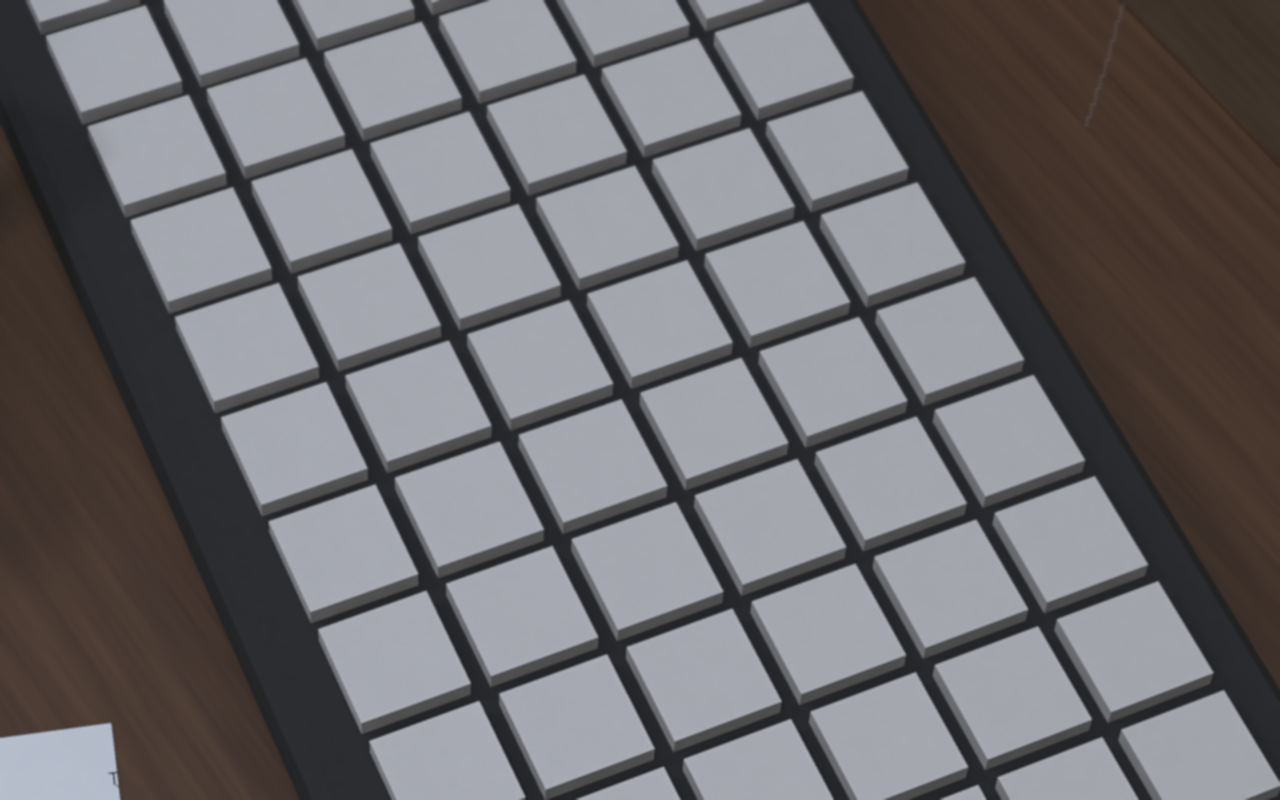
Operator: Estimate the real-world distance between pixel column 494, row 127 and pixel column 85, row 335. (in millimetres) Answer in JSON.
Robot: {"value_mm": 69}
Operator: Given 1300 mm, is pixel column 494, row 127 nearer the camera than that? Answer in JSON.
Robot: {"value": true}
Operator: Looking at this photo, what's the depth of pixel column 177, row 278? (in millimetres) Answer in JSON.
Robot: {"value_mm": 552}
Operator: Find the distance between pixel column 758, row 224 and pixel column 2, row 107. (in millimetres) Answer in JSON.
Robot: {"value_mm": 117}
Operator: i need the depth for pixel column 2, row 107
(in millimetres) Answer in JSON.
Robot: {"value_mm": 577}
